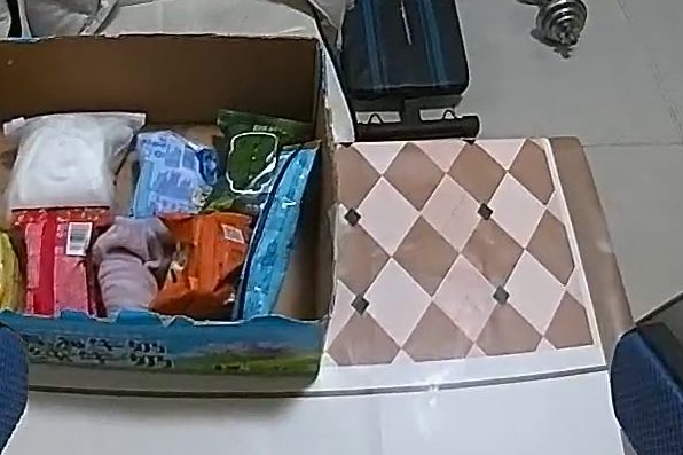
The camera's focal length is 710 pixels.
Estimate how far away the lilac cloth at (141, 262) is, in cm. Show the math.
Actual size ≈ 5.6 cm
Endpoints: (95, 268), (167, 260)
Size in pixels = √((167 - 95)² + (268 - 260)²) = 72 px
Distance = focal length × actual size / size in pixels = 710 × 5.6 / 72 = 55.2 cm
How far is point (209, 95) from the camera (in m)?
0.62
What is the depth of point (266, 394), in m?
0.51
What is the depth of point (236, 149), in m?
0.58
